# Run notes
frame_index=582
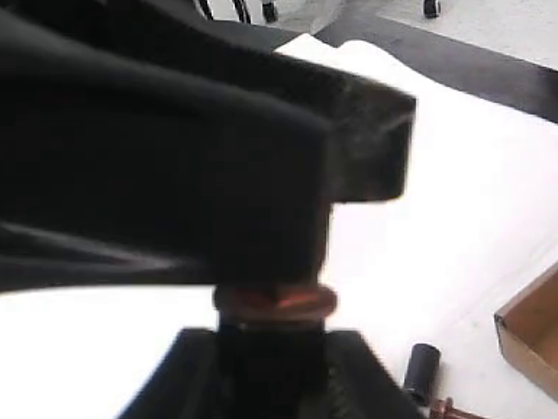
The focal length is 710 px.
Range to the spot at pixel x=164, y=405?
9.1 cm
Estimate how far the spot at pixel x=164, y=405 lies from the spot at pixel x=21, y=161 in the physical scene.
3.9 cm
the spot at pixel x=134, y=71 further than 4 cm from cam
yes
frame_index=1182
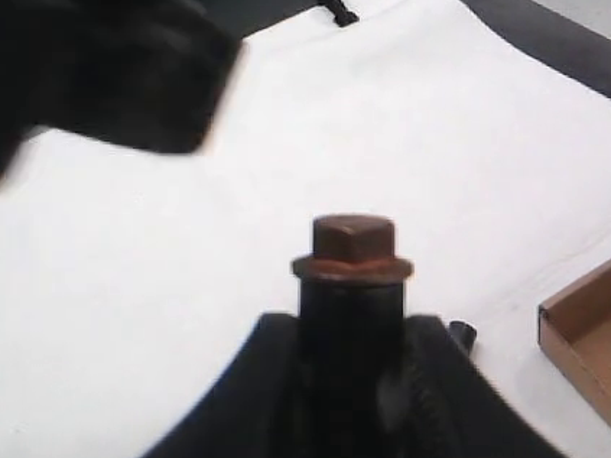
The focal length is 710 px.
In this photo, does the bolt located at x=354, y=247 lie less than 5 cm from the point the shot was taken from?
no
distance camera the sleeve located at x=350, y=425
11.0 cm
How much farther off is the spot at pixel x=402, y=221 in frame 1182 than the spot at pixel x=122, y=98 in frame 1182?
38.7 cm
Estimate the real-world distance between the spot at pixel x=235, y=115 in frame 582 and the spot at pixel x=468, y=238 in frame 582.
44.9 cm
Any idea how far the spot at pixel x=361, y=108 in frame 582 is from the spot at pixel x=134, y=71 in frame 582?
5.6 cm
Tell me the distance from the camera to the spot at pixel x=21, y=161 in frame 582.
9.8 cm
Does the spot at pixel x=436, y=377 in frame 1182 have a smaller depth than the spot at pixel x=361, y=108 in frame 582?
yes
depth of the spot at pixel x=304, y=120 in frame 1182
60.3 cm
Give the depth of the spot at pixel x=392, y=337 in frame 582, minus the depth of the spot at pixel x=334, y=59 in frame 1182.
-18.3 cm
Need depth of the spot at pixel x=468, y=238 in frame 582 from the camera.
51.1 cm
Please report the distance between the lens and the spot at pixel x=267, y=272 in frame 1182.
49.8 cm
